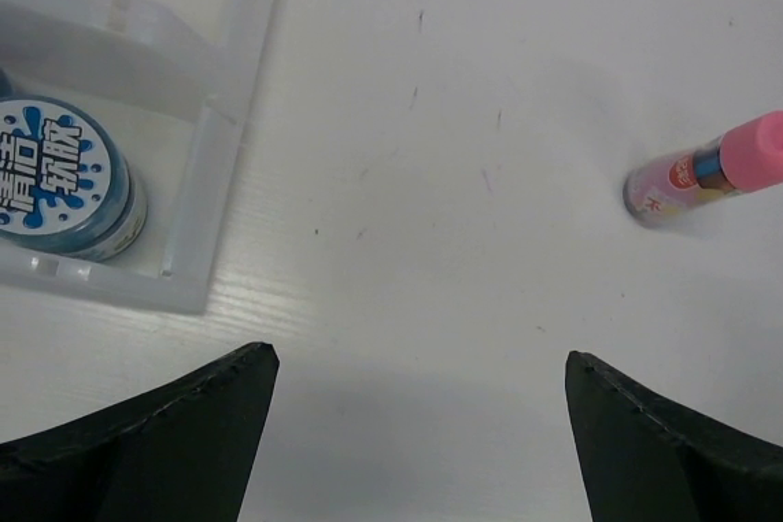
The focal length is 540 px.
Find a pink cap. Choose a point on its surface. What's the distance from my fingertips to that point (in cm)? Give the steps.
Where the fingertips would meet: pixel (417, 359), depth ≈ 14.9 cm
Pink cap: pixel (765, 151), depth ≈ 30.8 cm
Forward = object depth − fingertip depth = 30.8 − 14.9 = 15.9 cm
Right of the fingertips ≈ 19.5 cm
Down from the fingertips ≈ -10.2 cm
Total distance = √(forward² + right² + down²) = √(15.9² + 19.5² + (-10.2)²) = 27.1 cm
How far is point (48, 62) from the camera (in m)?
0.262
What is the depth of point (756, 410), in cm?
45.3
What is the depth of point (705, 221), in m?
0.449
